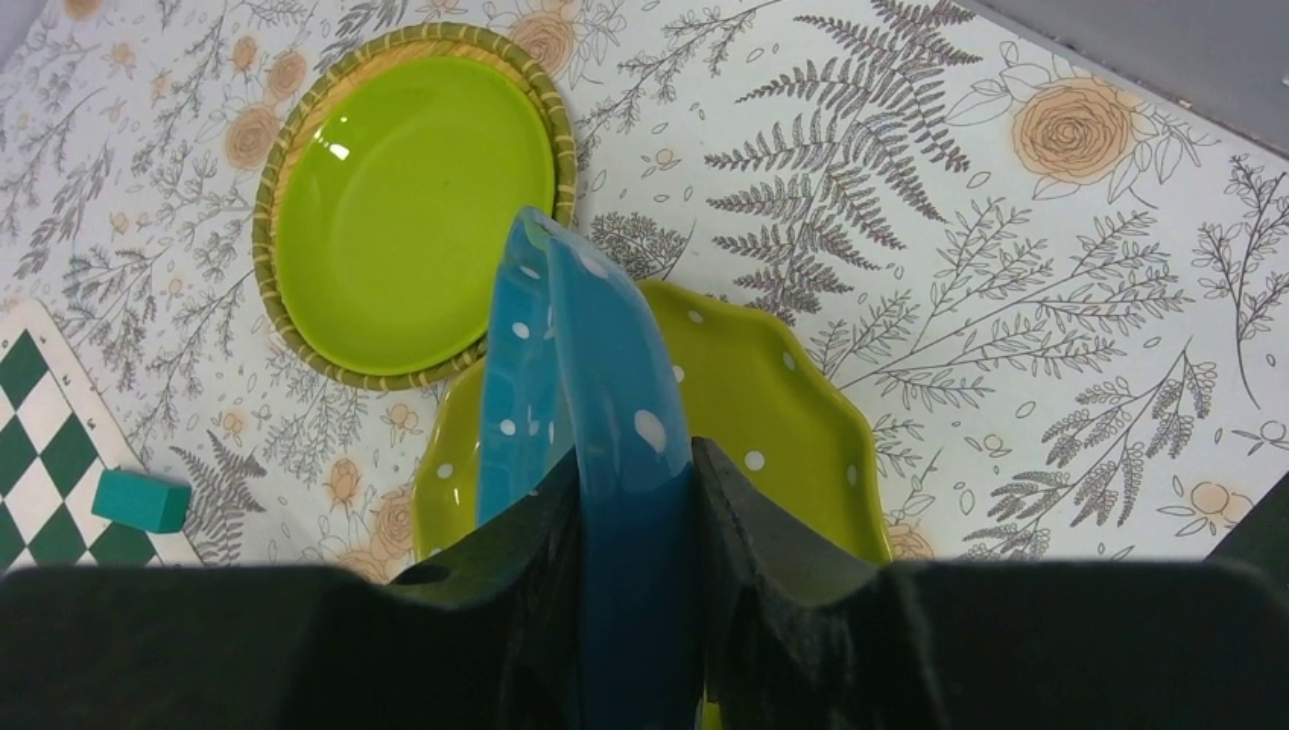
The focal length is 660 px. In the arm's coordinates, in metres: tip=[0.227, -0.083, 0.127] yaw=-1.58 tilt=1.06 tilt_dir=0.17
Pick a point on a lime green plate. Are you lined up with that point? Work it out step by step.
Lime green plate: pixel (423, 166)
Where the gripper would land if lowered vertically: (743, 462)
Offset right in the picture ≈ -0.146 m
Offset up in the picture ≈ 0.139 m
Picture right, in the arm's axes = (cos(yaw), sin(yaw)) = (cos(-1.58), sin(-1.58)) = (-0.009, -1.000)
Picture up, in the arm's axes = (-sin(yaw), cos(yaw)) = (1.000, -0.009)
Move = offset right × picture right + offset up × picture up = -0.146 × (-0.009, -1.000) + 0.139 × (1.000, -0.009) = (0.140, 0.145) m
Target = tip + move = (0.227, -0.083) + (0.140, 0.145) = (0.367, 0.062) m
Length of the move = √(0.140² + 0.145²) = 0.202 m
Lined up (within 0.02 m)? 0.202 ≥ 0.02, so no
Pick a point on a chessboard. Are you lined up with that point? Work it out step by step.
Chessboard: pixel (60, 434)
Where the gripper would land if lowered vertically: (743, 462)
Offset right in the picture ≈ -0.406 m
Offset up in the picture ≈ 0.018 m
Picture right, in the arm's axes = (cos(yaw), sin(yaw)) = (cos(-1.58), sin(-1.58)) = (-0.009, -1.000)
Picture up, in the arm's axes = (-sin(yaw), cos(yaw)) = (1.000, -0.009)
Move = offset right × picture right + offset up × picture up = -0.406 × (-0.009, -1.000) + 0.018 × (1.000, -0.009) = (0.022, 0.406) m
Target = tip + move = (0.227, -0.083) + (0.022, 0.406) = (0.249, 0.323) m
Length of the move = √(0.022² + 0.406²) = 0.407 m
Lined up (within 0.02 m)? 0.407 ≥ 0.02, so no
